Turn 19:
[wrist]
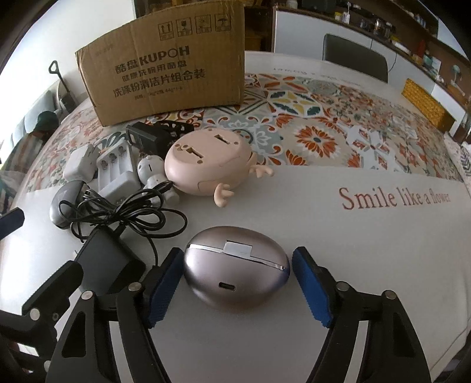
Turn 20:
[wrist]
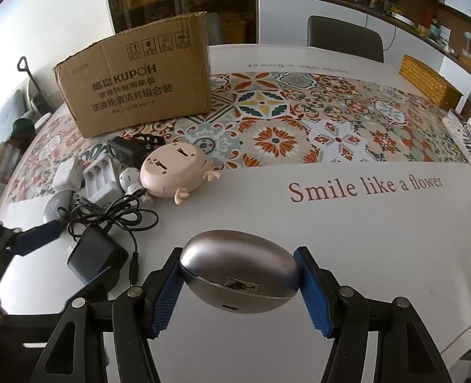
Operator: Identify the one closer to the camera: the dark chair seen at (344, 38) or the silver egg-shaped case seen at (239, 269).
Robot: The silver egg-shaped case is closer.
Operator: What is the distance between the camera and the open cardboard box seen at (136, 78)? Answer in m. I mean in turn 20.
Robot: 0.223 m from the camera.
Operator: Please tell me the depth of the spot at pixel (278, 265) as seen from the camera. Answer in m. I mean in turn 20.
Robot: Close to 0.089 m.
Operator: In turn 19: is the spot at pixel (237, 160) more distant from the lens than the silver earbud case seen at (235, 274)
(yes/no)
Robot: yes
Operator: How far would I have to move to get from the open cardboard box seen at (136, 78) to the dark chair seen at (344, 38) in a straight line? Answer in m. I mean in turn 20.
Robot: Roughly 0.794 m.
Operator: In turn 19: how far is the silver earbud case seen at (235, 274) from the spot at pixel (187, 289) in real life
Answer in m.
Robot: Best guess: 0.046 m.
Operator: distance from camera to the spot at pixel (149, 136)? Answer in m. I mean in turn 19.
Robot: 0.156 m or so.
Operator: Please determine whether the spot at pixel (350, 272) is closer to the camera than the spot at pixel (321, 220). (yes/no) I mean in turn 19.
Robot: yes
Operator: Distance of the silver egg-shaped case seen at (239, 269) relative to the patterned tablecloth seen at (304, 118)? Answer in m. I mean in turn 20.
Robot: Estimated: 0.266 m.
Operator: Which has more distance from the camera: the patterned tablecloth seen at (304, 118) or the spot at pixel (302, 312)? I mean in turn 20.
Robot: My answer is the patterned tablecloth seen at (304, 118).
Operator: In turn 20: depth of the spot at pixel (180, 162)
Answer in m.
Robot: Its depth is about 0.190 m.
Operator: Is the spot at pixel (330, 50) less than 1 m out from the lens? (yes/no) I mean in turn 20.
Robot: yes
